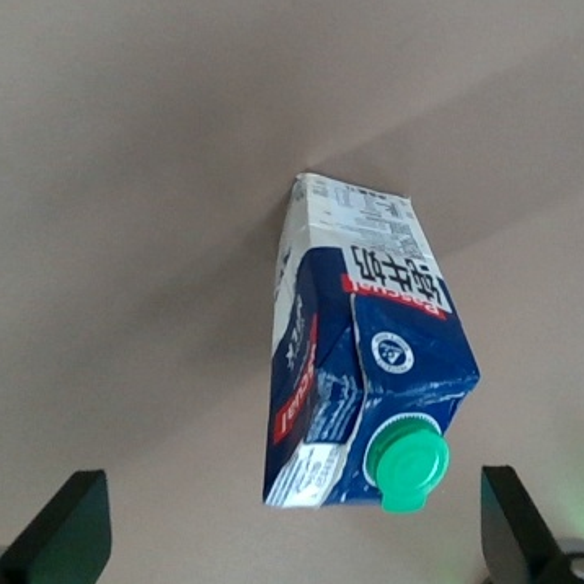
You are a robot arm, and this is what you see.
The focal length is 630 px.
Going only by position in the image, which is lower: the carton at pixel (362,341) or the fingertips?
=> The fingertips are lower in the image.
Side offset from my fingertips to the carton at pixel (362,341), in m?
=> The left-right offset of the carton at pixel (362,341) with respect to the end effector is 0.022m right.
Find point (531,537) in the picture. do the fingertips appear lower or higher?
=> In the picture, the fingertips appear higher than point (531,537).
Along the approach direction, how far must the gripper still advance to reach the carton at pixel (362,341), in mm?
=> Along where the gripper points, the separation between its tips and the carton at pixel (362,341) is 82mm.
